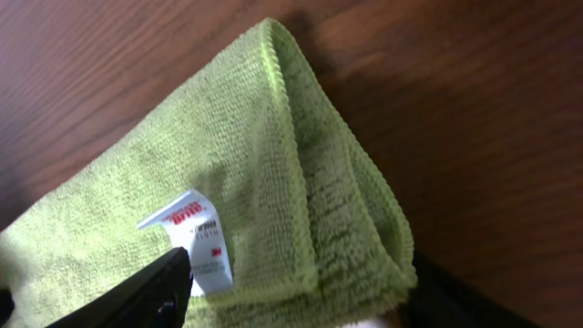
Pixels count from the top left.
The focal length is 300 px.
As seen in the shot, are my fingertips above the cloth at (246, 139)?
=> No.
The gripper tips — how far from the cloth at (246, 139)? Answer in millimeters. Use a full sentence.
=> From the fingertips, the distance to the cloth at (246, 139) comes to 45 millimetres.
